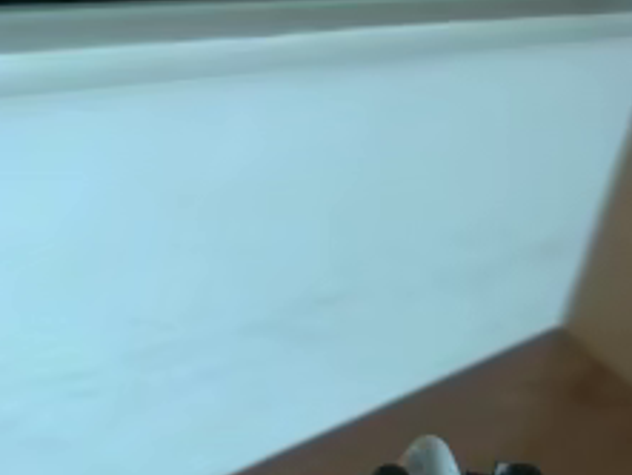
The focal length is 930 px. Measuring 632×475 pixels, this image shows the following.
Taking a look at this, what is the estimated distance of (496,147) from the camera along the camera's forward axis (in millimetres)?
748

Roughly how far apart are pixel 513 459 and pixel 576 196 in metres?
0.26

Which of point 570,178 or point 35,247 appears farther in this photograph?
point 570,178

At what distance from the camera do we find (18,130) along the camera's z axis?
0.48 meters

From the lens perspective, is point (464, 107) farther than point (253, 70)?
Yes

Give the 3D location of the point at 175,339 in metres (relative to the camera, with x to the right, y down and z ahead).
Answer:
(-0.088, 0.066, 0.632)

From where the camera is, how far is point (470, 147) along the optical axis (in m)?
0.72

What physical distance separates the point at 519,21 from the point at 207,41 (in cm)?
27.2

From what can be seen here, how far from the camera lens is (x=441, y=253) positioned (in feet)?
2.55

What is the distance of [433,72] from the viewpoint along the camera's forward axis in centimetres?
65.0

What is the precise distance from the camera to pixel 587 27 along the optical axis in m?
0.74

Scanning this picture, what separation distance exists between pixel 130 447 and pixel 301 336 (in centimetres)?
14.4

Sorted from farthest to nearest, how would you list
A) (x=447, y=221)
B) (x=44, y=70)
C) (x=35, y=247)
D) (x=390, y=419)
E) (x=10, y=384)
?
(x=390, y=419)
(x=447, y=221)
(x=10, y=384)
(x=35, y=247)
(x=44, y=70)

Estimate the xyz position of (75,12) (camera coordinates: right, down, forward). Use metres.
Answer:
(-0.127, -0.121, 0.518)

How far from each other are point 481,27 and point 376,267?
202 mm

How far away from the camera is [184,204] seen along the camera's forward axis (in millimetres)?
574

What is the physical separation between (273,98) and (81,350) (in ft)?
0.62

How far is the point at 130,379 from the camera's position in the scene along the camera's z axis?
0.62m

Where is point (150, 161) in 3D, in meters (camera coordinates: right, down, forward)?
(-0.091, -0.043, 0.539)

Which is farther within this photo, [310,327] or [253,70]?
[310,327]

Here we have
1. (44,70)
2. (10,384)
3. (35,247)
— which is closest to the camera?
(44,70)

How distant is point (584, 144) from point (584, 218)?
0.344ft

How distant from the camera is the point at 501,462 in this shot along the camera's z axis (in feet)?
2.72
